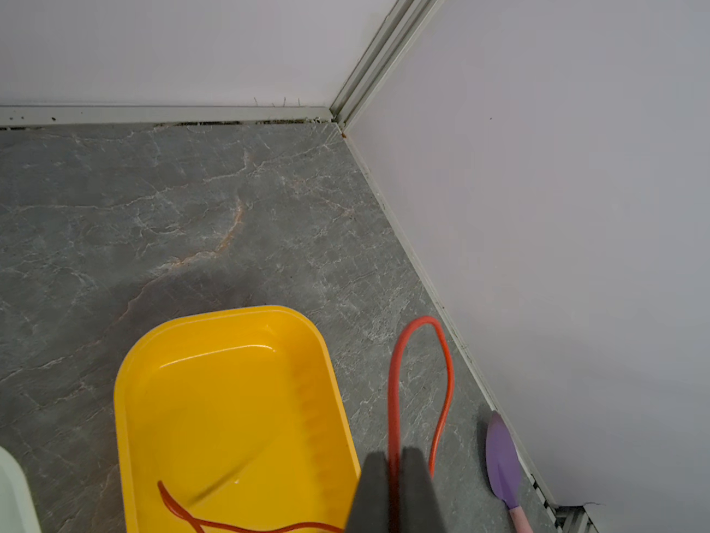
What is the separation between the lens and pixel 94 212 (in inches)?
14.34

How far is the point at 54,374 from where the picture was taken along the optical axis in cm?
30.0

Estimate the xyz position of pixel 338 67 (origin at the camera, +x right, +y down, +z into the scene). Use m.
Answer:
(-0.023, -0.287, 0.572)

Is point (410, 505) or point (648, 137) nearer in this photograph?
point (410, 505)

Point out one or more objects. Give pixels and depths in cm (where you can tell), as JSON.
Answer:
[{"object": "red cable", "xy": [394, 396]}, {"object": "yellow bin", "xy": [315, 396], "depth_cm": 36.0}]

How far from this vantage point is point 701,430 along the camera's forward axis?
0.406m

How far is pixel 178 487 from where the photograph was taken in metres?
0.305

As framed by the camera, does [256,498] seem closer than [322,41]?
Yes

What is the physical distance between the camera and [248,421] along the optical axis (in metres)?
0.351

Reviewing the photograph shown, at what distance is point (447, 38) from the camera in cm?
49.4

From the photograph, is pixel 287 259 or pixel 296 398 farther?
pixel 287 259

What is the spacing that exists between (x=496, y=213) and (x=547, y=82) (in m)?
0.165

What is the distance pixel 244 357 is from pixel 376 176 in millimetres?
392

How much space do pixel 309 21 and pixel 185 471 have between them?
0.476m

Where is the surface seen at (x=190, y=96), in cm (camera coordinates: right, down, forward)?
(-20.2, -19.8, 47.9)

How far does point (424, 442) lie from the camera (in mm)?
445

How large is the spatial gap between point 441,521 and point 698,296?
1.557 feet

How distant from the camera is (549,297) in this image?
19.32 inches
